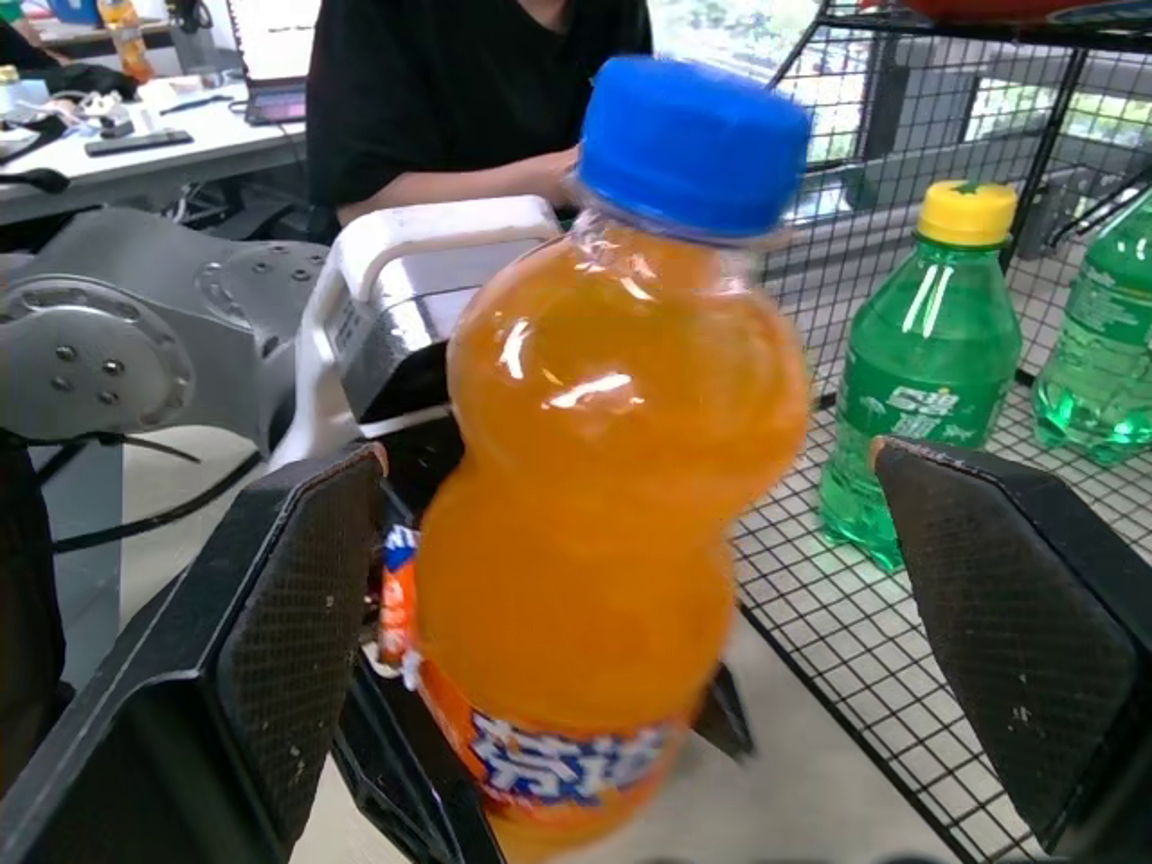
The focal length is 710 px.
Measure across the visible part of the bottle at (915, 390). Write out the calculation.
Actual size: about 15.6 cm
Endpoints: (854, 543), (999, 186)
Size in pixels = sqrt((999 - 854)^2 + (543 - 186)^2) = 385 px
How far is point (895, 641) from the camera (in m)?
0.285
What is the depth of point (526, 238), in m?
0.143
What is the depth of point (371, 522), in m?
0.092
